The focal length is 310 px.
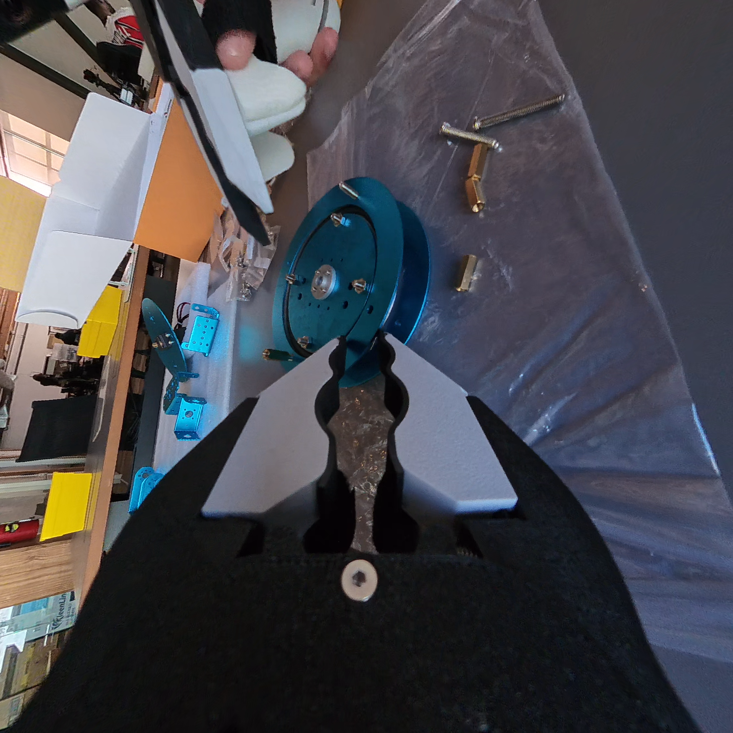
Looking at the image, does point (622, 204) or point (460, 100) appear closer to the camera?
point (622, 204)

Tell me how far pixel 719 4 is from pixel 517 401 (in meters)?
0.134

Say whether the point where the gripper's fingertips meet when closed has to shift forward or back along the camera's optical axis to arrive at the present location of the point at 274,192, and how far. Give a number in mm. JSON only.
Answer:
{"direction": "forward", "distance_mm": 162}

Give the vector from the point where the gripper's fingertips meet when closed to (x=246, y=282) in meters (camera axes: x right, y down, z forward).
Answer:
(-0.126, -0.074, 0.170)

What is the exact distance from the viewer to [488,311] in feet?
0.431

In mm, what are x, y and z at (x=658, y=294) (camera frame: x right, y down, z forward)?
(88, -22, 93)

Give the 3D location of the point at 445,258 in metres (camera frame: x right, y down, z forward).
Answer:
(0.039, -0.053, 0.151)

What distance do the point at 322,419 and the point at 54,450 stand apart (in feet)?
7.422

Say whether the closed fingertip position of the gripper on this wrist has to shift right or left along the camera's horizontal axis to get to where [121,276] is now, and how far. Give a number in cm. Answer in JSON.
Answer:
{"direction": "left", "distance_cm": 99.6}

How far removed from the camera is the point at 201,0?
16.0 cm

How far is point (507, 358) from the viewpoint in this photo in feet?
0.401

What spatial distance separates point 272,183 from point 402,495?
344mm

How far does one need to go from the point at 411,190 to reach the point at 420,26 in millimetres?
111

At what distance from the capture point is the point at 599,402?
99 mm

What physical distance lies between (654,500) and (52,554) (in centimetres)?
268.5

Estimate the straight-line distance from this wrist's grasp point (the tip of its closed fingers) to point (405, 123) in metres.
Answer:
0.139

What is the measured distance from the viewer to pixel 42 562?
1707 mm

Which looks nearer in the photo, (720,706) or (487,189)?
(720,706)

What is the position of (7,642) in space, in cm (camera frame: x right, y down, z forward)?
(-302.2, 232.5, 258.8)

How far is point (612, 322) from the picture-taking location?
10.0 centimetres

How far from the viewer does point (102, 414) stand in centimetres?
118.4

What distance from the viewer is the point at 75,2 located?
0.566 ft

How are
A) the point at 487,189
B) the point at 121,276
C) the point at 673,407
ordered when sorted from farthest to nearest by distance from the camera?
the point at 121,276, the point at 487,189, the point at 673,407

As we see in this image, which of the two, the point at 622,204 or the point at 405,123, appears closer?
the point at 622,204

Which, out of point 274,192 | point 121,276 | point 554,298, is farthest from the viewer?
point 121,276

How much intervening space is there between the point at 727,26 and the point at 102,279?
67.8cm

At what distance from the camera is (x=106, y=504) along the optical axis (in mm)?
929
